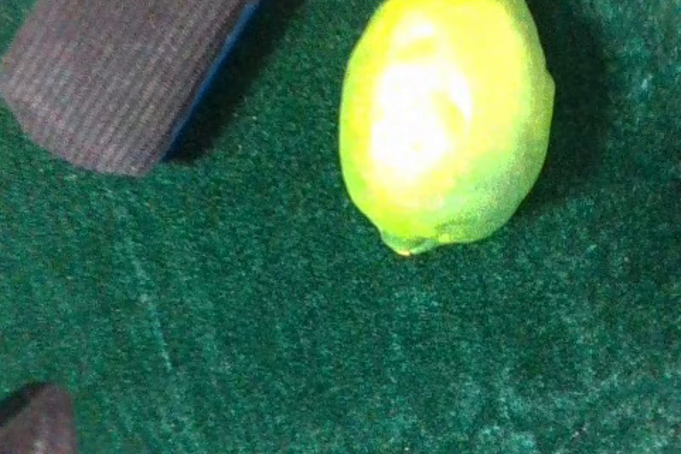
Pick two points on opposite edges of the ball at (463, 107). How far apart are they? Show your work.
Actual size ≈ 6.1 cm
Endpoints: (340, 107), (552, 107)
Size in pixels = 552 - 340 = 212 px
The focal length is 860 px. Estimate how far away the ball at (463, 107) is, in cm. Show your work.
Depth = focal length * actual size / size in pixels = 860 * 6.1 / 212 = 24.7 cm
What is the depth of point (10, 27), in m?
0.289
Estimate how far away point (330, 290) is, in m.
0.306
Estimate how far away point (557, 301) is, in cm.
30.5
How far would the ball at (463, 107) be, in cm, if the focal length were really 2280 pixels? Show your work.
Depth = focal length * actual size / size in pixels = 2280 * 6.1 / 212 = 65.6 cm
